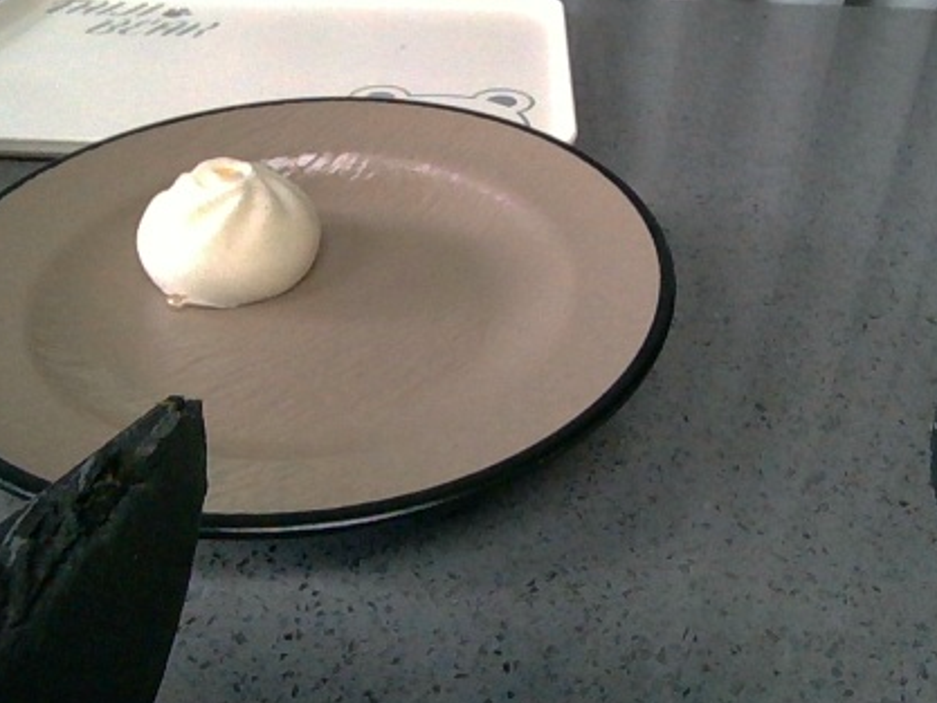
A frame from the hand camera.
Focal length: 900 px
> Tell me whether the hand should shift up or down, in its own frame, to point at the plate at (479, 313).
Go down.
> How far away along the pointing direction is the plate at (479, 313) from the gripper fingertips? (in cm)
The plate at (479, 313): 16.2 centimeters.
